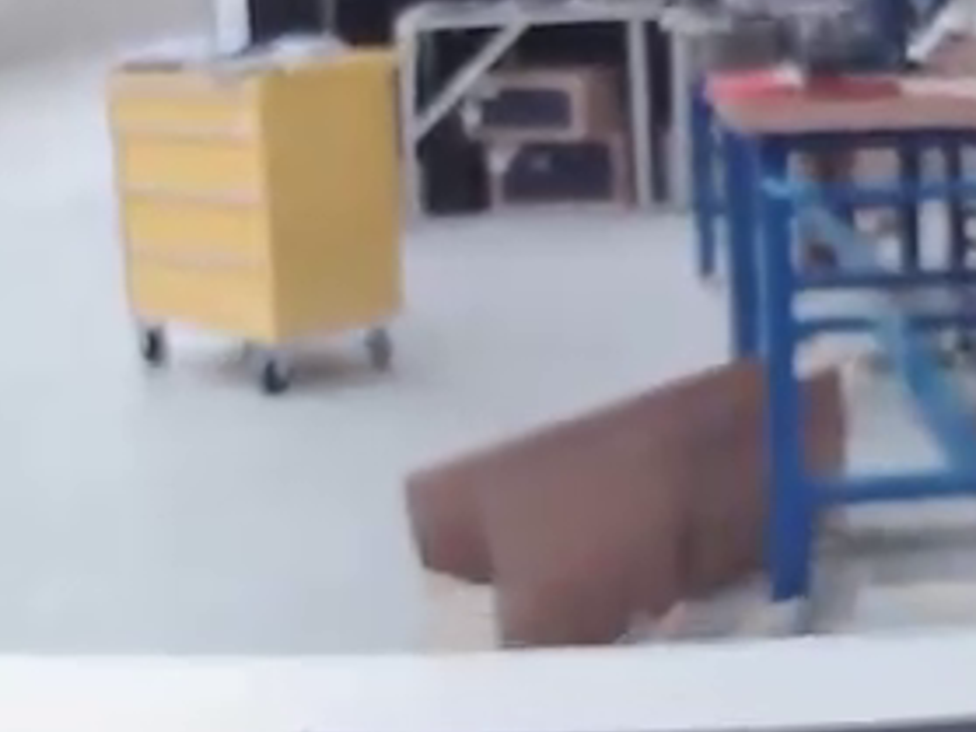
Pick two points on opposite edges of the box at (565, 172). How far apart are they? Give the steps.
Actual size: about 52.4 cm
Opposite edges: (491, 176), (627, 170)
Size in the image = sqrt((627 - 491)^2 + (176 - 170)^2) = 136 px
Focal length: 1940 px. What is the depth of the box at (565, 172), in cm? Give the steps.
Distance = focal length * actual size / size in the image = 1940 * 52.4 / 136 = 747.5 cm
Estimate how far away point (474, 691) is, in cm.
110.4
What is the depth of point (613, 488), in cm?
313.1
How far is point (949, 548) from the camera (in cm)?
346.7
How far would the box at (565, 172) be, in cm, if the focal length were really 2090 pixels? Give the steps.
Distance = focal length * actual size / size in the image = 2090 * 52.4 / 136 = 805.3 cm
